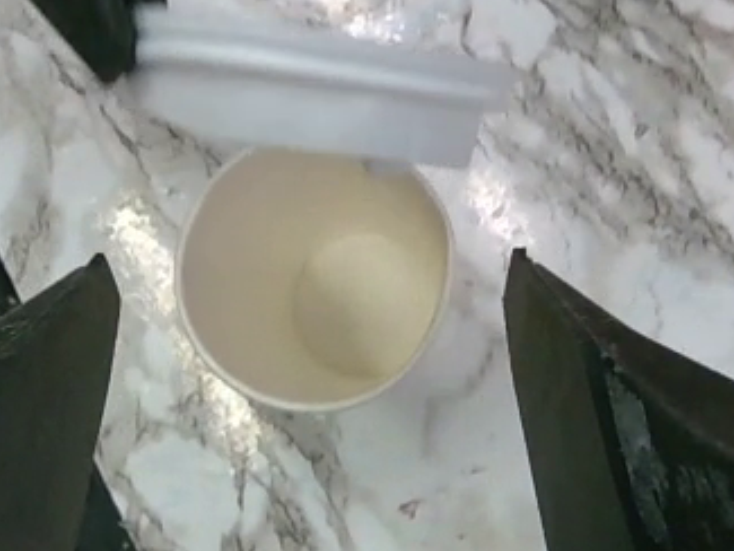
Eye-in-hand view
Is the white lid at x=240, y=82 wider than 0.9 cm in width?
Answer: yes
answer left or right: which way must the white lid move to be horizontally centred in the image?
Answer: right
